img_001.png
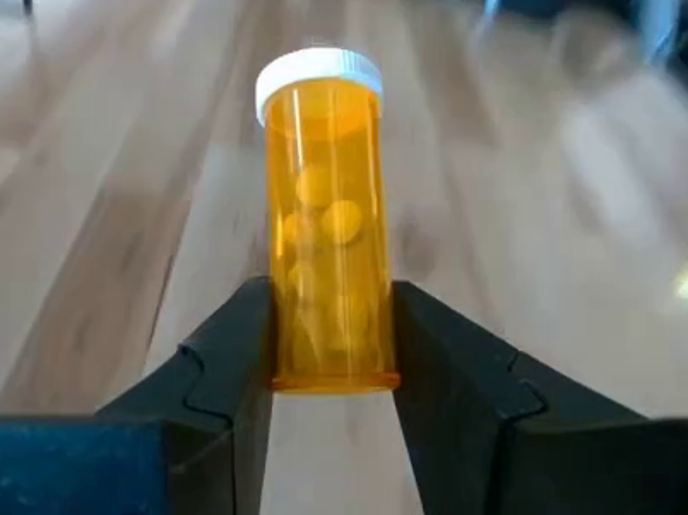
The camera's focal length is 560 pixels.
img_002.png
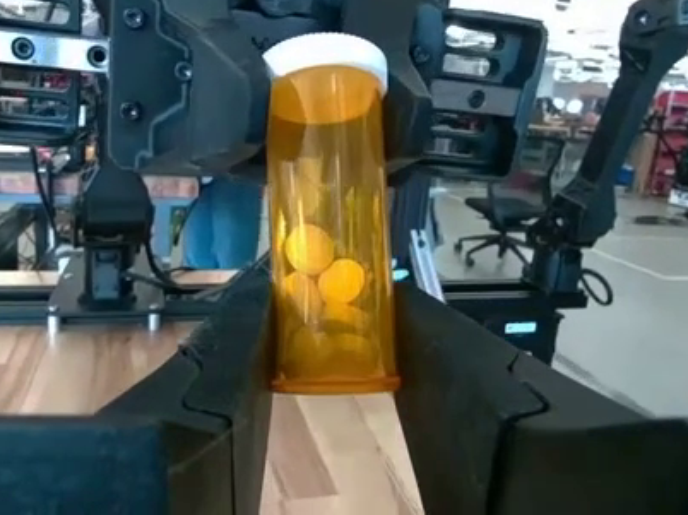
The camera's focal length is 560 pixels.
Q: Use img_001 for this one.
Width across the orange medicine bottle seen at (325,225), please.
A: About 0.021 meters, judging by the image.
